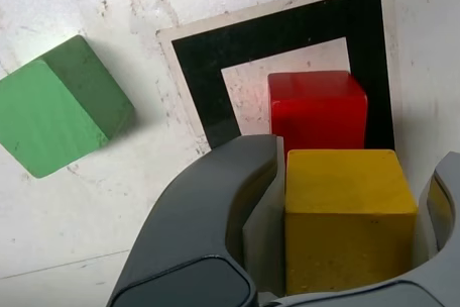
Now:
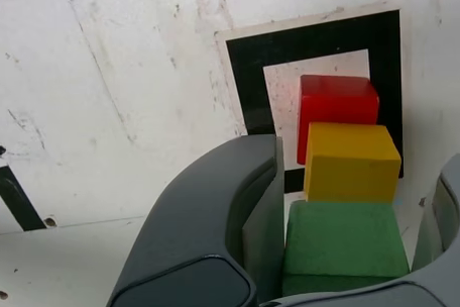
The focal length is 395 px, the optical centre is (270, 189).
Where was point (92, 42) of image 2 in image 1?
[3, 57]
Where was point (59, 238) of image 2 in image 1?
[2, 292]
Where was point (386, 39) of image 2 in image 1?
[367, 24]
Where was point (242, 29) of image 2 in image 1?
[190, 25]
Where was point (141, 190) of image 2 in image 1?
[93, 227]
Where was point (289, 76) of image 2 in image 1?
[253, 77]
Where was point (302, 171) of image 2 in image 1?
hidden
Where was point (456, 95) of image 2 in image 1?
[453, 83]
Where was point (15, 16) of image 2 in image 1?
out of view
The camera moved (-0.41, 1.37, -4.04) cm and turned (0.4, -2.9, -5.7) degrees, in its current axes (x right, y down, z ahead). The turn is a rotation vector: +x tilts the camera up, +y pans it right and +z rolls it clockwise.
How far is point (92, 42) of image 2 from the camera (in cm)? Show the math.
Match in image 1: (3, 57)
Lens distortion: small
Without the rotation = (3, 57) rotated by (-0.4, 2.9, 5.7) degrees = (45, 40)
Parallax in x = 45 − 92 = -47 px
Pixels from centre = 45 − 270 = -225 px
Depth = (focal length × move right − pixels from centre × move ahead) ÷ parallax = (395 × (-0.41) − (-225) × (-4.04)) ÷ (-47) = (-161.95 − 909) ÷ (-47) = -1070.95 ÷ (-47) = 22.8 cm
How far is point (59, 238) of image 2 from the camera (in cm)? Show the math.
Match in image 1: (2, 292)
Lens distortion: small
Without the rotation = (2, 292) rotated by (-0.4, 2.9, 5.7) degrees = (21, 266)
Parallax in x = 21 − 59 = -38 px
Pixels from centre = 21 − 270 = -249 px
Depth = (focal length × move right − pixels from centre × move ahead) ÷ parallax = (395 × (-0.41) − (-249) × (-4.04)) ÷ (-38) = (-161.95 − 1005.96) ÷ (-38) = -1167.91 ÷ (-38) = 30.7 cm
